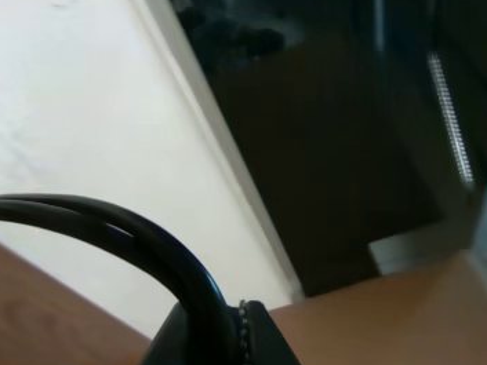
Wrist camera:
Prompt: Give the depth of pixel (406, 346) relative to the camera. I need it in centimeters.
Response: approx. 94.6 centimeters

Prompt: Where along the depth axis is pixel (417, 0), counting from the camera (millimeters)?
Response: approx. 684 millimeters

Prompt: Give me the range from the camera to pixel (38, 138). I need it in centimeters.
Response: approx. 50.8 centimeters

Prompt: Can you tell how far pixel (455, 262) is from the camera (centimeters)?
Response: approx. 105.5 centimeters

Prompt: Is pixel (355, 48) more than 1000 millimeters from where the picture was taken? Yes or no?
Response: no

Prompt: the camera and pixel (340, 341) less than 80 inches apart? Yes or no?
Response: yes

